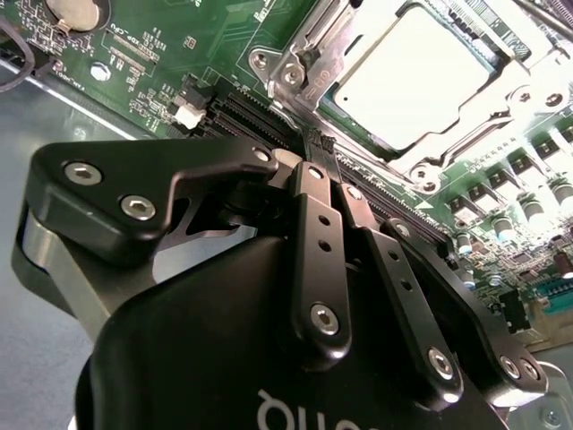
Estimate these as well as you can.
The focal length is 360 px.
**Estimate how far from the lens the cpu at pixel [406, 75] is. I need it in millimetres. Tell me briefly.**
About 125 mm from the camera.

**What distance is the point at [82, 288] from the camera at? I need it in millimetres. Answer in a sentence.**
The point at [82, 288] sits about 70 mm away.

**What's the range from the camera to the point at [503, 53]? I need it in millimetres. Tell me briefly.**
Approximately 119 mm.

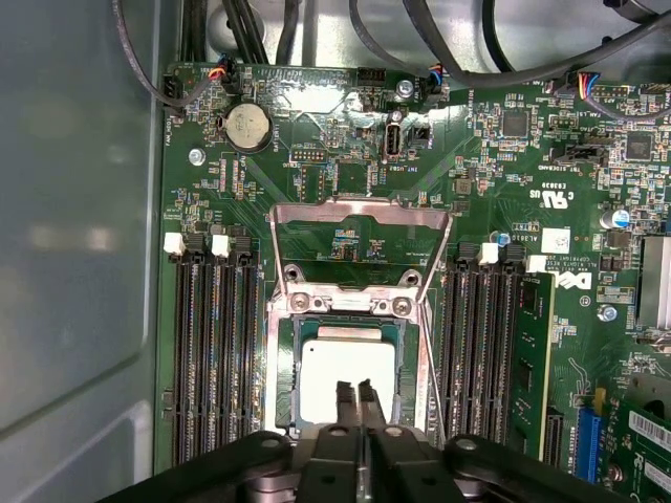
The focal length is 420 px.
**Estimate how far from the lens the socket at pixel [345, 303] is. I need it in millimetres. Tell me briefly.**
About 190 mm from the camera.

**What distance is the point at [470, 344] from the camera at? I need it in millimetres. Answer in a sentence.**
The point at [470, 344] sits about 194 mm away.

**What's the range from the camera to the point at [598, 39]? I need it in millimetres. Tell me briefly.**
Approximately 205 mm.

